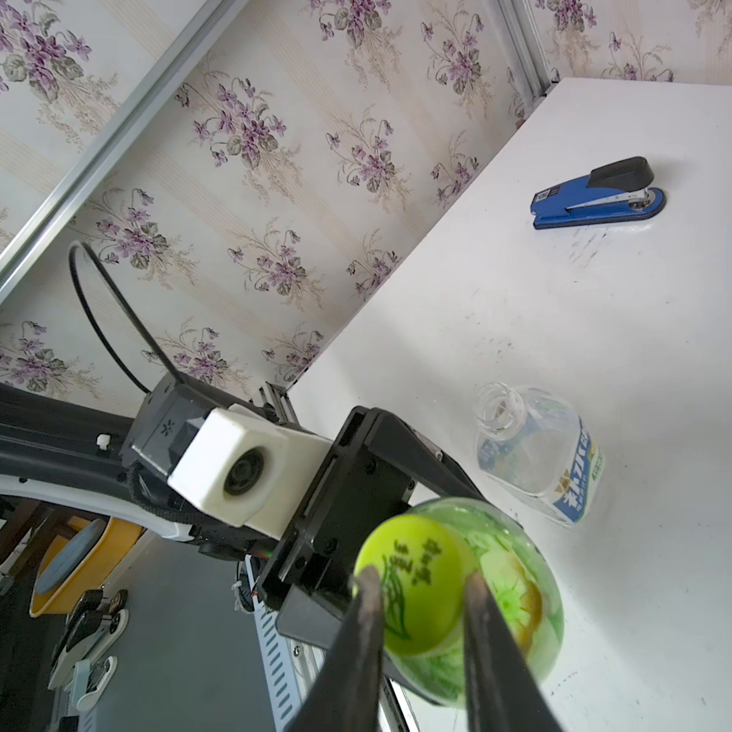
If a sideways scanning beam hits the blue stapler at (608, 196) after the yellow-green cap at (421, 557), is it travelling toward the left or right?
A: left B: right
B
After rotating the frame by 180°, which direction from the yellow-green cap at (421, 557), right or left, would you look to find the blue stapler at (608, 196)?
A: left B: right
A
